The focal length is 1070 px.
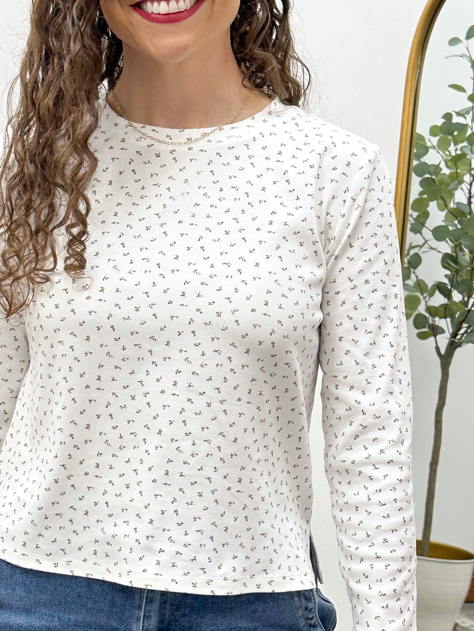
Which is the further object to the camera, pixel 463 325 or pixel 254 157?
pixel 463 325

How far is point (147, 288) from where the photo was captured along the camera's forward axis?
0.98 metres

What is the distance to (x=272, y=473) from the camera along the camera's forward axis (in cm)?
102

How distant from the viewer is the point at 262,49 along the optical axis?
115cm

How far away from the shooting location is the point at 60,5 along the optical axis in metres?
1.08

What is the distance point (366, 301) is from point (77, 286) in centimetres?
27

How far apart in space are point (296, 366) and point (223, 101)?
0.28 m

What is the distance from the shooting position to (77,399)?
995 mm

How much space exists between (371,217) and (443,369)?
148 centimetres

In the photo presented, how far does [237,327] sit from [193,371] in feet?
0.18

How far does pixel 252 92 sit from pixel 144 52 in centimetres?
13

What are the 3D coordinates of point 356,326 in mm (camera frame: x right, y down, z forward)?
(109, 10, 988)

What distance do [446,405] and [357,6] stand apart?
1.03m

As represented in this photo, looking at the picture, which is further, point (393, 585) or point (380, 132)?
point (380, 132)

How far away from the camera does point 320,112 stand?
285 centimetres

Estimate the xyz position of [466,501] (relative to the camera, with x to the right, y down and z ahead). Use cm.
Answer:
(51, 42, 242)

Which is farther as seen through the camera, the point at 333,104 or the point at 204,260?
the point at 333,104

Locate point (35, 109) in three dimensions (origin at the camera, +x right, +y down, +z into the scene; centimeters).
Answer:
(-20, -21, 108)

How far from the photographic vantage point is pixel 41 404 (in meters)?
1.04

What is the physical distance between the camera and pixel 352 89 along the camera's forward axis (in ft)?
9.04

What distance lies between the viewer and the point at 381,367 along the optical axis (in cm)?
98
